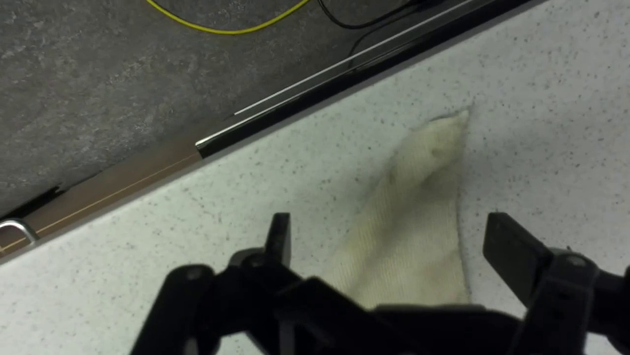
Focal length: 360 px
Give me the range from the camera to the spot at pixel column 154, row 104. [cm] 103.0 cm.
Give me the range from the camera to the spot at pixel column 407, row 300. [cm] 24.3 cm.
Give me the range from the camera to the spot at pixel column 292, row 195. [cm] 21.2 cm.
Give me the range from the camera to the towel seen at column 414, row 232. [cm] 22.6 cm.
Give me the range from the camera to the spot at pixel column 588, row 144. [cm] 22.0 cm.
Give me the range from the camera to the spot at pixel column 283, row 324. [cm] 9.6 cm.
